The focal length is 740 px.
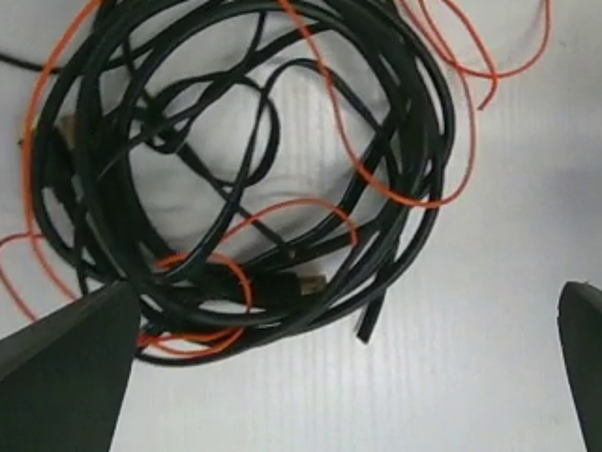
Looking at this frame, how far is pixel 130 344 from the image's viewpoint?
14.8cm

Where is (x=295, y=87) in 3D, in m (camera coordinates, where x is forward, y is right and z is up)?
(0.299, -0.002, 0.056)

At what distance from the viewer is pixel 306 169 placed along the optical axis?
305mm

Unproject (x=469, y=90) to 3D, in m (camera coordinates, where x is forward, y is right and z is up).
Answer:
(0.315, 0.073, 0.059)

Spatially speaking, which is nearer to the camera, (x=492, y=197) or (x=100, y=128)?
(x=100, y=128)

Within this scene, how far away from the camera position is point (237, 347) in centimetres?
28.3

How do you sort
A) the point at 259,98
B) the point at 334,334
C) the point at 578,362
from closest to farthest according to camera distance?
the point at 578,362, the point at 259,98, the point at 334,334

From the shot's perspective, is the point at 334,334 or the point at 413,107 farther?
the point at 334,334

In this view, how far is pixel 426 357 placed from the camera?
1.089 ft

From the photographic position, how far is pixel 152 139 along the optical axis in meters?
0.289

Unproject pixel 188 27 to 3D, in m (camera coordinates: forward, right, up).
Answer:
(0.269, -0.040, 0.072)

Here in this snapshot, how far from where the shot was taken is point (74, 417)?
12.0 centimetres

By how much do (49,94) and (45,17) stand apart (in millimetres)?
35

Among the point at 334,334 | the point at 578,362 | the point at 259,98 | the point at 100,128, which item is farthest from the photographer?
the point at 334,334

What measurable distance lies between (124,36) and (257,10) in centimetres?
4.9

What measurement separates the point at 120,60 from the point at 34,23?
0.033 metres

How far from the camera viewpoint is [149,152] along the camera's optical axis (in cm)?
29.2

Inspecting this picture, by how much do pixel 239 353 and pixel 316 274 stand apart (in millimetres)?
51

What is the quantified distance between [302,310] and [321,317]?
16 millimetres

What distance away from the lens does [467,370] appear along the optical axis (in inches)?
13.28

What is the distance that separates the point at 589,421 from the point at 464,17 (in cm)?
21.9

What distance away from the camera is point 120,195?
0.912 ft

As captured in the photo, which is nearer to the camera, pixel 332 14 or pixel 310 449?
pixel 332 14
